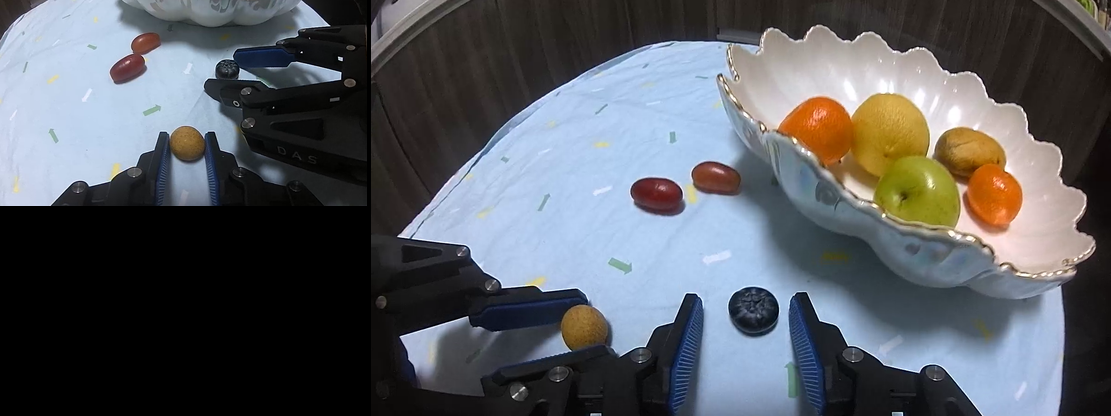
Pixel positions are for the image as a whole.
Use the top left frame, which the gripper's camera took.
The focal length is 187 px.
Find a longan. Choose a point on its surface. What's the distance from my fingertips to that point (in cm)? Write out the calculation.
Where the fingertips would meet: pixel (186, 139), depth: about 13.1 cm
Longan: pixel (187, 147), depth: about 11.0 cm
Ahead = object depth - fingertip depth = 11.0 - 13.1 = -2.1 cm
Right of the fingertips: about 0.1 cm
Down from the fingertips: about 0.0 cm
Total distance = sqrt(ahead^2 + right^2 + down^2) = sqrt((-2.1)^2 + 0.1^2 + 0.0^2) = 2.1 cm
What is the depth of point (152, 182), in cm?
7.4
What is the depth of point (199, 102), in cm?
14.9
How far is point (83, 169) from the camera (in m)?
0.112
